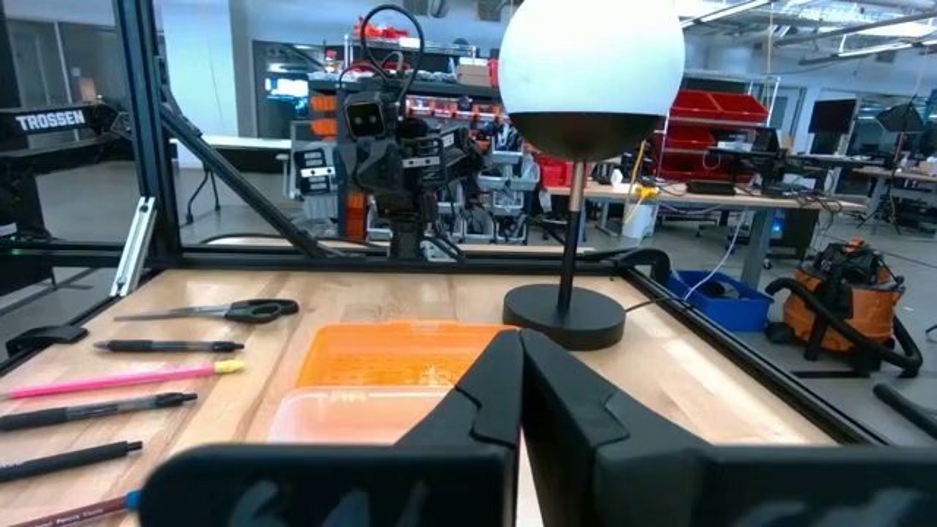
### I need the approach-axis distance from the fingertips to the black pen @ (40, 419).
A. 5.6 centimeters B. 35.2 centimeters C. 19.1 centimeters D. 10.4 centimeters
C

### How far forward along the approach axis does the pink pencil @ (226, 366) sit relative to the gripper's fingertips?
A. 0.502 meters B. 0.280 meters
B

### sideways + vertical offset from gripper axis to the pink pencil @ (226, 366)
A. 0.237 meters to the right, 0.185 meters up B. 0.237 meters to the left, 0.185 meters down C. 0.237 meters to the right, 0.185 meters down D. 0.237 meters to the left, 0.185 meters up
B

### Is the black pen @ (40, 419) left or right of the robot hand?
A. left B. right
A

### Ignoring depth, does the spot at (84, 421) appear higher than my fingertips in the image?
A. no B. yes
A

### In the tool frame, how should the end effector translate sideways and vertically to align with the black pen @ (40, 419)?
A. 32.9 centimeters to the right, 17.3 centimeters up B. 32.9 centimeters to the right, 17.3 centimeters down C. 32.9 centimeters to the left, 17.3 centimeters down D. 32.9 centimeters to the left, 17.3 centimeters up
C

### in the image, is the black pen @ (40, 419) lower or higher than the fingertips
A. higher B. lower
B

